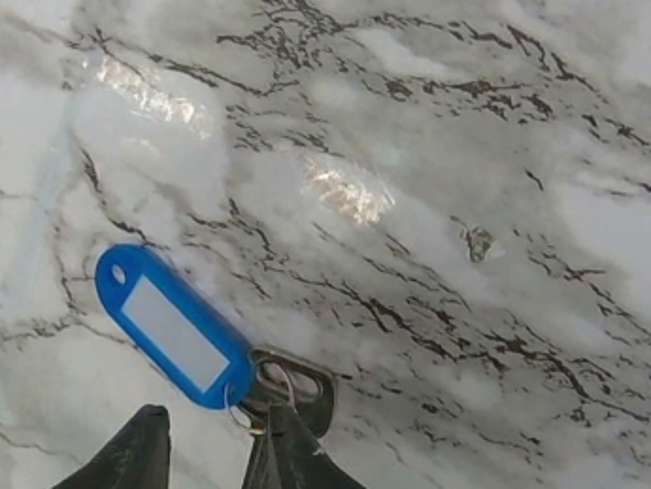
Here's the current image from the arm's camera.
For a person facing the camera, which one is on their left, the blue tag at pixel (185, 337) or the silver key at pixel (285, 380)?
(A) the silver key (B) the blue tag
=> A
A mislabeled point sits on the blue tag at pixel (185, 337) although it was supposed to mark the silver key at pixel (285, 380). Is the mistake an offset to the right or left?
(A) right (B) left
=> B
